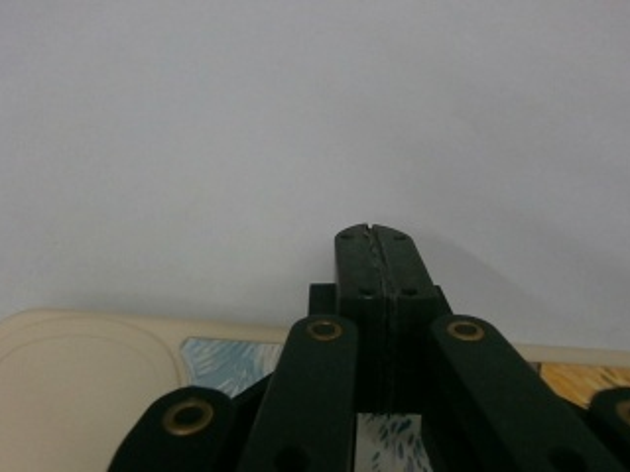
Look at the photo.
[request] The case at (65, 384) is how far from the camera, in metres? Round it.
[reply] Approximately 0.09 metres.
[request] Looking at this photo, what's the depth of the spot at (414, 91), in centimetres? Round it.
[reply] Roughly 14 centimetres from the viewpoint.
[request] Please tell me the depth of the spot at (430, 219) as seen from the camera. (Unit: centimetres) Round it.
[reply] 12 centimetres, roughly.
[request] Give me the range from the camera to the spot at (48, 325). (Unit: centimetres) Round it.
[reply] 9 centimetres or so.
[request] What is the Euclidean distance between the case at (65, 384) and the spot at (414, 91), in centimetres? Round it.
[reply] Roughly 13 centimetres in a straight line.
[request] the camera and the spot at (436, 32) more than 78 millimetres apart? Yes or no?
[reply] yes
